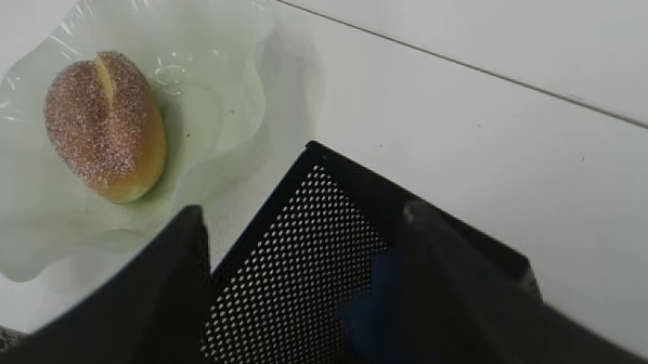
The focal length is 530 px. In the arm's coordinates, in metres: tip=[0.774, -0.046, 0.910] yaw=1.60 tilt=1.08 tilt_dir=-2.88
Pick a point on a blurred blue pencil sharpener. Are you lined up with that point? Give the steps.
Blurred blue pencil sharpener: at (384, 302)
Going straight down, the gripper lands at: (422, 334)
Error right in the picture ~ -0.008 m
Error up in the picture ~ 0.006 m
Picture right, in the arm's axes = (cos(yaw), sin(yaw)) = (cos(1.60), sin(1.60)) = (-0.029, 1.000)
Picture up, in the arm's axes = (-sin(yaw), cos(yaw)) = (-1.000, -0.029)
Move = error right * picture right + error up * picture up = -0.008 * (-0.029, 1.000) + 0.006 * (-1.000, -0.029) = (-0.006, -0.008) m
Goal = tip + move = (0.774, -0.046) + (-0.006, -0.008) = (0.768, -0.054) m
Distance to move = sqrt((-0.006)**2 + (-0.008)**2) = 0.010 m
Lined up (within 0.02 m)? 0.010 < 0.02, so yes
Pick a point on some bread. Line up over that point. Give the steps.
Bread: at (105, 125)
Going straight down, the gripper lands at: (422, 334)
Error right in the picture ~ -0.156 m
Error up in the picture ~ 0.119 m
Picture right, in the arm's axes = (cos(yaw), sin(yaw)) = (cos(1.60), sin(1.60)) = (-0.029, 1.000)
Picture up, in the arm's axes = (-sin(yaw), cos(yaw)) = (-1.000, -0.029)
Move = error right * picture right + error up * picture up = -0.156 * (-0.029, 1.000) + 0.119 * (-1.000, -0.029) = (-0.114, -0.159) m
Goal = tip + move = (0.774, -0.046) + (-0.114, -0.159) = (0.660, -0.205) m
Distance to move = sqrt((-0.114)**2 + (-0.159)**2) = 0.196 m
Already lined up (within 0.02 m)? 0.196 >= 0.02, so no
